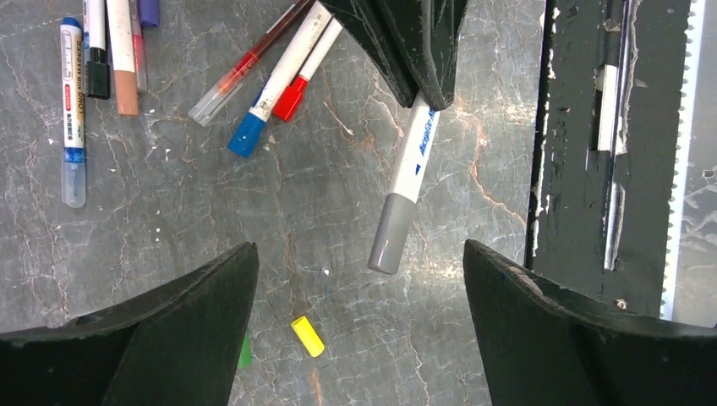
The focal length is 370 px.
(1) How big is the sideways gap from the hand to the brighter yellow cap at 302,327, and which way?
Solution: The side-to-side move that centers the gripper on the brighter yellow cap at 302,327 is 5cm left.
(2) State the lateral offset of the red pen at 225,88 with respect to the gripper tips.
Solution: Relative to the jaws, the side-to-side position of the red pen at 225,88 is 10cm left.
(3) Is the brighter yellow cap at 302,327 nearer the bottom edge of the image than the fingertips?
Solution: Yes.
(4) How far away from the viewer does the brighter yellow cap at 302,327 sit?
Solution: Along the camera's viewing axis, the brighter yellow cap at 302,327 is 28cm out.
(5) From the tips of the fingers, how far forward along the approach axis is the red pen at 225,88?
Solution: Projected onto the approach axis, the distance from the fingertips to the red pen at 225,88 comes to 16cm.
